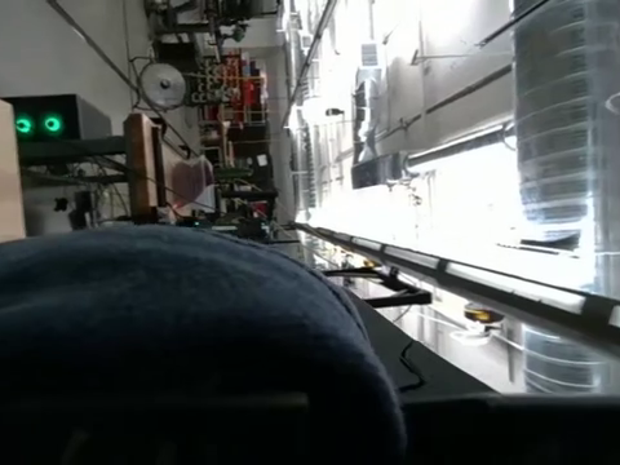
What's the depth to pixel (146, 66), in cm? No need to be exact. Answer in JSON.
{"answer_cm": 453}
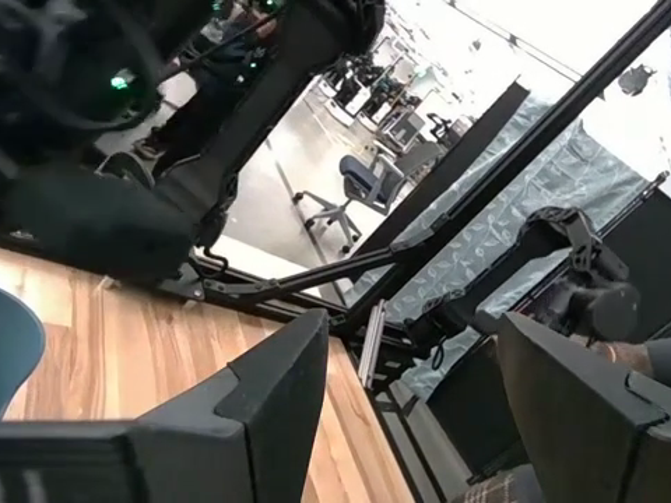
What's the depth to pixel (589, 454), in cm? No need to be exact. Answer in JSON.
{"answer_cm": 7}
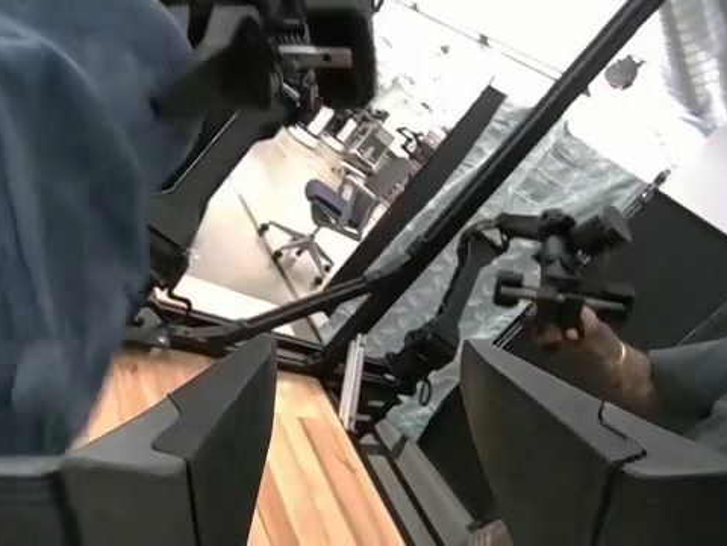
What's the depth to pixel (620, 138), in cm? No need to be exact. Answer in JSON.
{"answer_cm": 361}
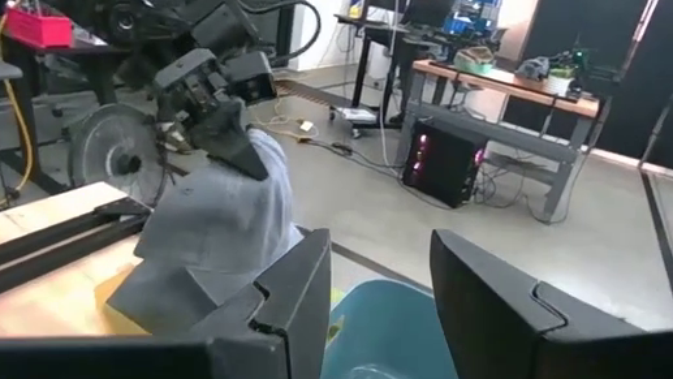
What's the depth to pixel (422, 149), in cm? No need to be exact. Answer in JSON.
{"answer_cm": 303}
